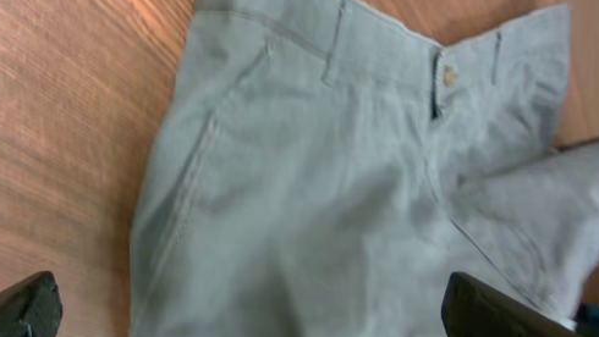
Input: What is the lateral distance, with direction, from the gripper tips to the grey cloth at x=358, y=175, in cm? Use a full sentence.
Output: The left-right offset of the grey cloth with respect to the end effector is 6.7 cm to the right.
Input: Depth reading at the grey cloth, in cm? Use a full sentence.
Output: Relative to the camera, the grey cloth sits at a depth of 25.6 cm.
